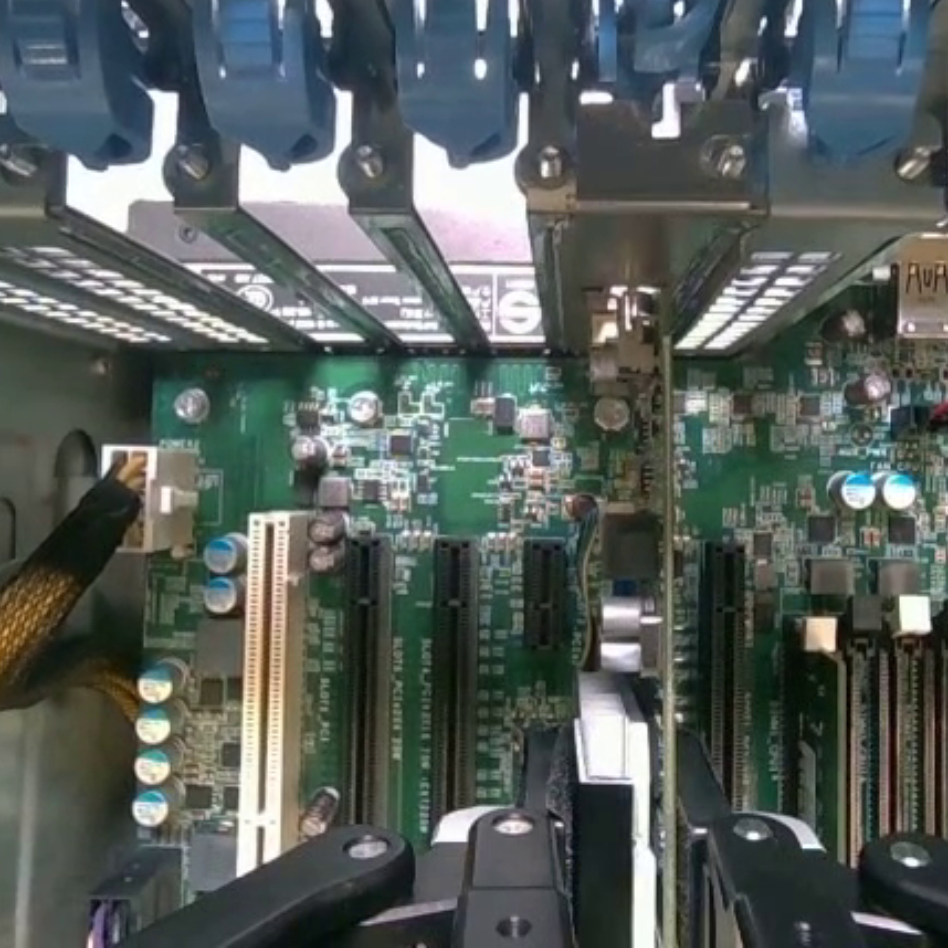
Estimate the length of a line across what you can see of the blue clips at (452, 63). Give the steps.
Real span ≈ 1.2 cm
Endpoints: (399, 65), (514, 61)
Apparent span = √((514 - 399)² + (65 - 61)²) = 115 px
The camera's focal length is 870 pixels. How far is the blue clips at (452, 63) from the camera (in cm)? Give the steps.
Distance = focal length × real span / apparent span = 870 × 1.2 / 115 = 9.1 cm
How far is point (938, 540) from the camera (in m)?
0.20
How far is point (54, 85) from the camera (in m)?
0.09
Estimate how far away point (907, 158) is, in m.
0.10
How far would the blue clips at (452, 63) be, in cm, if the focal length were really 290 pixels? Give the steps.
Distance = focal length × real span / apparent span = 290 × 1.2 / 115 = 3.0 cm
